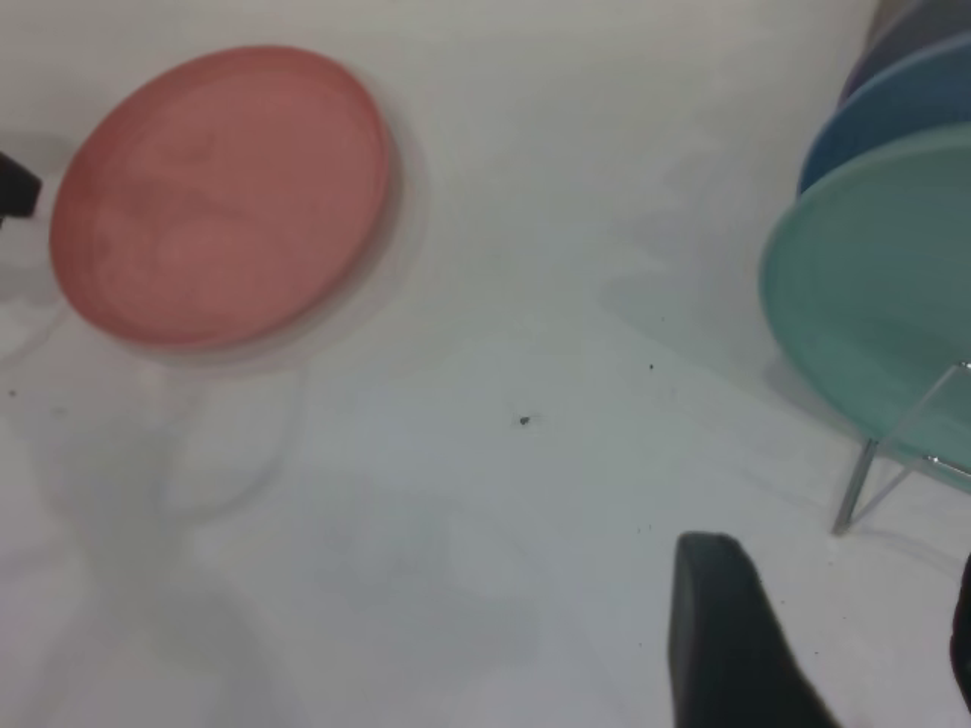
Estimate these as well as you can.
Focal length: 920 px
1. I'd like to know the width of the plate. Tell me briefly.
Probably around 19.7 cm.
